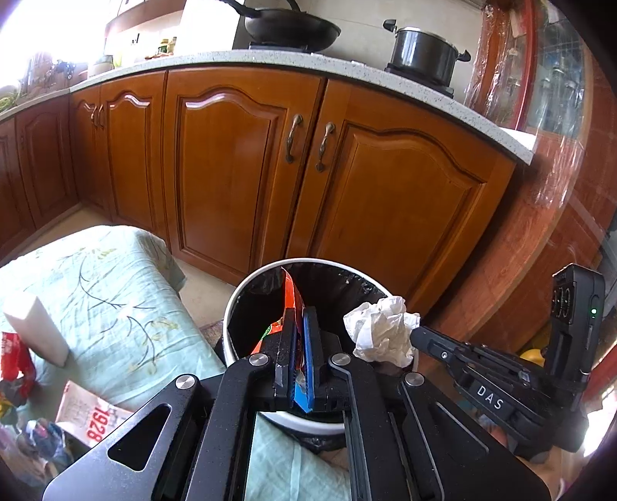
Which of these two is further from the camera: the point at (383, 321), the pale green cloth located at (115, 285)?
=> the pale green cloth located at (115, 285)
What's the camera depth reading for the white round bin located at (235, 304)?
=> about 220 mm
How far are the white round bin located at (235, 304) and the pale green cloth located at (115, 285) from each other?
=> about 159 mm
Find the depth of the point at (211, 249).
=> about 754 mm
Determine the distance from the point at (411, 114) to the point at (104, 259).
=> about 571 mm
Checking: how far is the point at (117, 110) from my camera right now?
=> about 557 mm
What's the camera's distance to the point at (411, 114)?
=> about 368 mm
